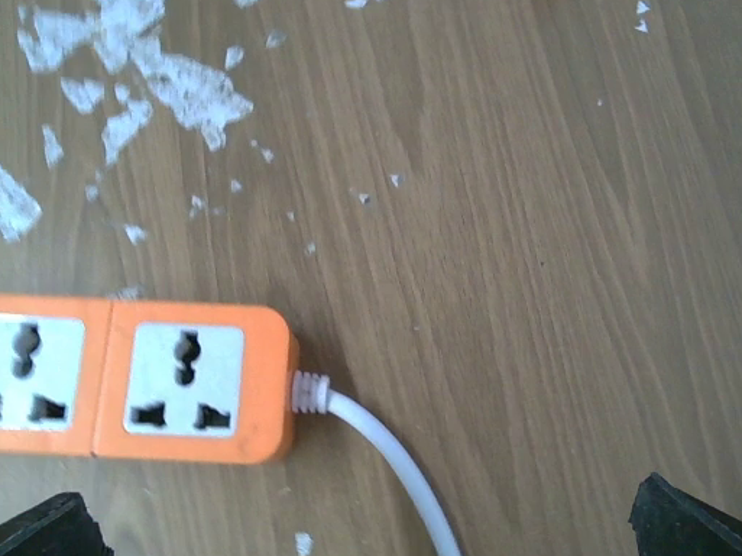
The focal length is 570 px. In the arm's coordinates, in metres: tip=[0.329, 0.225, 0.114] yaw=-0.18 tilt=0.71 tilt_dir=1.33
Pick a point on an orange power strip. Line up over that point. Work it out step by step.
Orange power strip: at (94, 378)
Spot straight below the gripper: (352, 496)
Error right in the picture ≈ -0.079 m
Error up in the picture ≈ 0.036 m
Picture right, in the arm's axes = (cos(yaw), sin(yaw)) = (cos(-0.18), sin(-0.18)) = (0.984, -0.179)
Picture up, in the arm's axes = (-sin(yaw), cos(yaw)) = (0.179, 0.984)
Move = error right × picture right + error up × picture up = -0.079 × (0.984, -0.179) + 0.036 × (0.179, 0.984) = (-0.071, 0.050) m
Goal = tip + move = (0.329, 0.225) + (-0.071, 0.050) = (0.258, 0.275) m
Distance to move = √((-0.071)² + 0.050²) = 0.087 m
Lined up before moving (within 0.02 m)? 0.087 ≥ 0.02, so no
